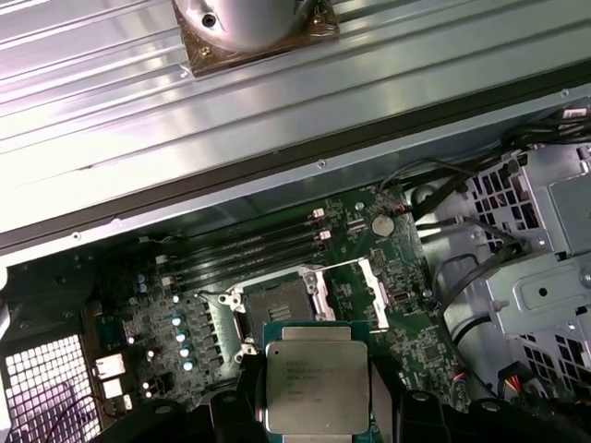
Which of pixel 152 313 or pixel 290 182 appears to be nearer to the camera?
pixel 290 182

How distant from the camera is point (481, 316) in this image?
1.122 ft

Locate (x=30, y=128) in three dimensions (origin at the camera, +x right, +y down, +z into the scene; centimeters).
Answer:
(-27.8, -10.3, 37.9)

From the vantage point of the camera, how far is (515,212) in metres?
0.29

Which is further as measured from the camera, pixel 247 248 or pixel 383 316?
pixel 247 248

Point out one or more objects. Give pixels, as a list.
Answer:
- cpu cover (374, 291)

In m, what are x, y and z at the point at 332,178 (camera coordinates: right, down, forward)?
(0.027, -0.036, 0.271)

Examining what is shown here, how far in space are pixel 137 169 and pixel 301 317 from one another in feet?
0.74

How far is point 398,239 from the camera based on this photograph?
13.34 inches

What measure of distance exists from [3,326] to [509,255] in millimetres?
333

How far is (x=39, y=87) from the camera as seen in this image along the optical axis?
0.38 m

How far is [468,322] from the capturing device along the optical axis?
1.120 ft

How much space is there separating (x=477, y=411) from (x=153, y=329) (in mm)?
300

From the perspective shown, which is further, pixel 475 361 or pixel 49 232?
pixel 475 361

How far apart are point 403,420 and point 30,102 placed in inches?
18.06

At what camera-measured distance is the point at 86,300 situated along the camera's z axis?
0.32m

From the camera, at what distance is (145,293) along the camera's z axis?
1.111ft

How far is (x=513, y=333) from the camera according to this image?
0.823 ft
